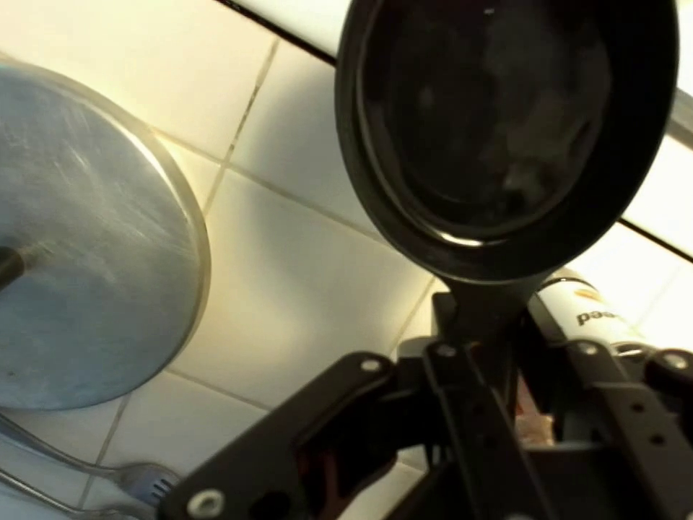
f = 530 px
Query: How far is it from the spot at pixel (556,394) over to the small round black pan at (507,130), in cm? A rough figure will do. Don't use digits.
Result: Eight centimetres.
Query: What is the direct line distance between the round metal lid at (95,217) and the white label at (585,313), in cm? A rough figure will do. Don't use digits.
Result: Twenty centimetres.
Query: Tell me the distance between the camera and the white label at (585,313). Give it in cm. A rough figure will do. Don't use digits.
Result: Twenty-one centimetres.
